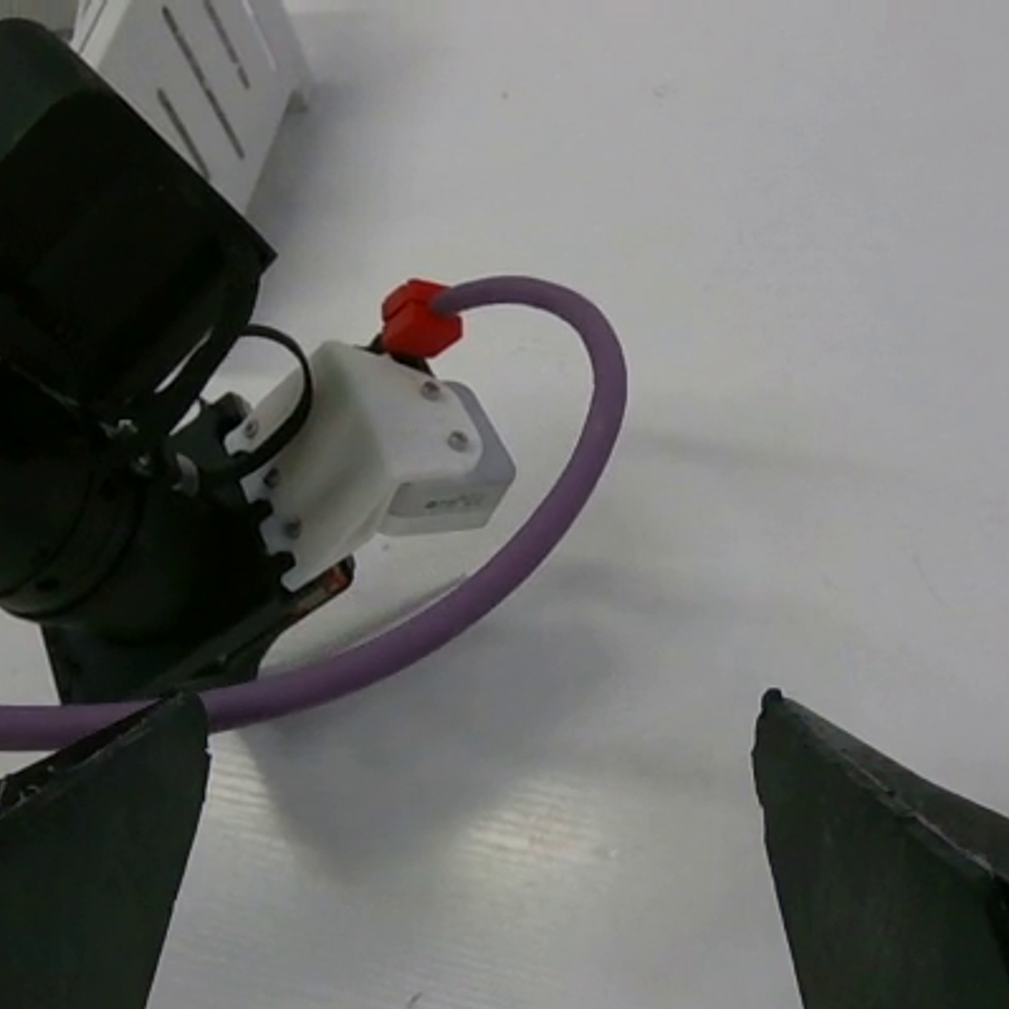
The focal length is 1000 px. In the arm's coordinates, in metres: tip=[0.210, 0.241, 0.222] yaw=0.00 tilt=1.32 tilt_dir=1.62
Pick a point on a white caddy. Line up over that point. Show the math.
White caddy: pixel (201, 64)
Where the gripper would land: (634, 920)
Gap right in the image ≈ -0.167 m
Gap up in the image ≈ 0.364 m
Image right, in the arm's axes = (cos(yaw), sin(yaw)) = (cos(0.00), sin(0.00)) = (1.000, 0.000)
Image up, in the arm's axes = (-sin(yaw), cos(yaw)) = (0.000, 1.000)
Move = gap right * image right + gap up * image up = -0.167 * (1.000, 0.000) + 0.364 * (0.000, 1.000) = (-0.167, 0.364) m
New position = tip + move = (0.210, 0.241) + (-0.167, 0.364) = (0.043, 0.605) m
Distance to move = sqrt((-0.167)^2 + 0.364^2) = 0.400 m
Lined up before the move (within 0.02 m)? 0.400 >= 0.02, so no
